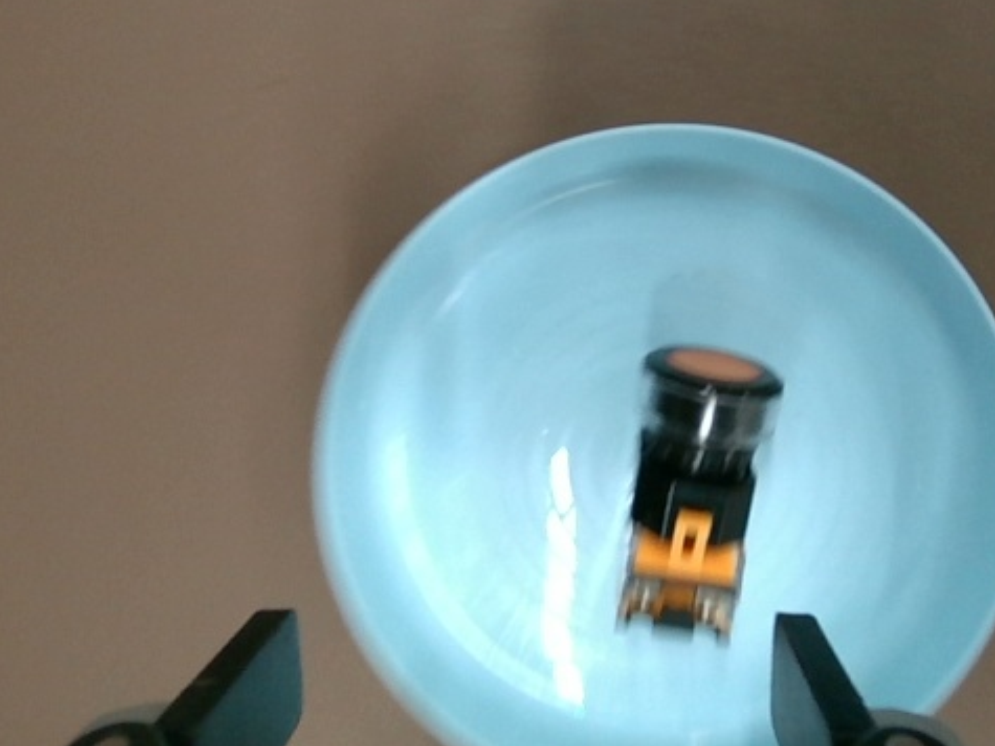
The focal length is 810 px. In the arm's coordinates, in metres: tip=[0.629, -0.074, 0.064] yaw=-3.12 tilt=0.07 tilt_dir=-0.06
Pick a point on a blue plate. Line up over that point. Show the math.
Blue plate: at (482, 401)
Spot straight below the gripper: (568, 552)
Gap right in the image ≈ -0.022 m
Gap up in the image ≈ 0.043 m
Image right, in the arm's axes = (cos(yaw), sin(yaw)) = (cos(-3.12), sin(-3.12)) = (-1.000, -0.022)
Image up, in the arm's axes = (-sin(yaw), cos(yaw)) = (0.022, -1.000)
Move = gap right × image right + gap up × image up = -0.022 × (-1.000, -0.022) + 0.043 × (0.022, -1.000) = (0.023, -0.043) m
New position = tip + move = (0.629, -0.074) + (0.023, -0.043) = (0.652, -0.117) m
Length of the move = √(0.023² + (-0.043)²) = 0.049 m
Lined up already (within 0.02 m)? 0.049 ≥ 0.02, so no
